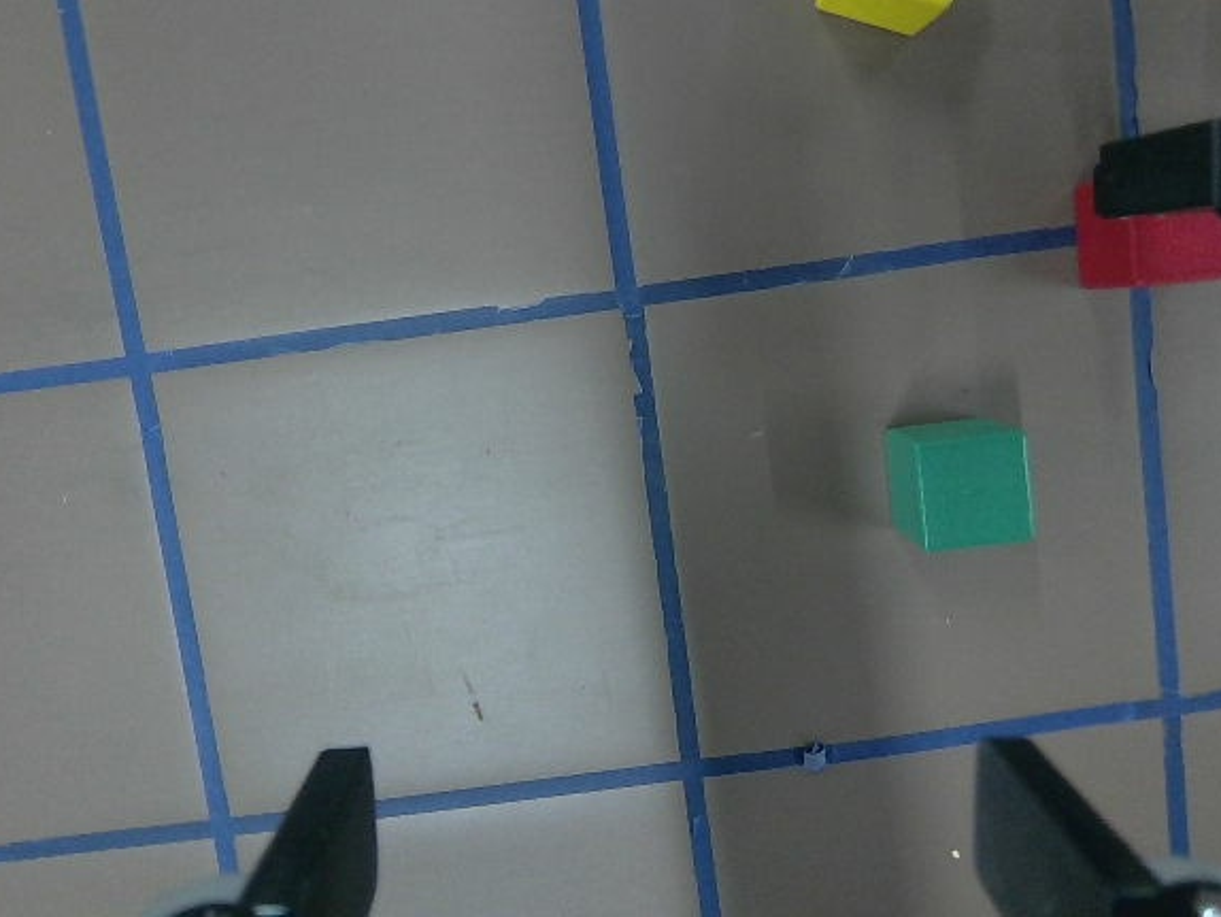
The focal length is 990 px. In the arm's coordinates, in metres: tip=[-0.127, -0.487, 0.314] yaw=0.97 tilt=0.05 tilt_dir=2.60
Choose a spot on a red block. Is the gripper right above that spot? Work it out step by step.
Red block: at (1130, 252)
Where the gripper would land: (623, 485)
Error right in the picture ~ 0.216 m
Error up in the picture ~ 0.102 m
Picture right, in the arm's axes = (cos(yaw), sin(yaw)) = (cos(0.97), sin(0.97)) = (0.565, 0.825)
Picture up, in the arm's axes = (-sin(yaw), cos(yaw)) = (-0.825, 0.565)
Move = error right * picture right + error up * picture up = 0.216 * (0.565, 0.825) + 0.102 * (-0.825, 0.565) = (0.038, 0.236) m
Goal = tip + move = (-0.127, -0.487) + (0.038, 0.236) = (-0.089, -0.251) m
Length of the move = sqrt(0.038**2 + 0.236**2) = 0.239 m
Lined up (within 0.02 m)? 0.239 >= 0.02, so no
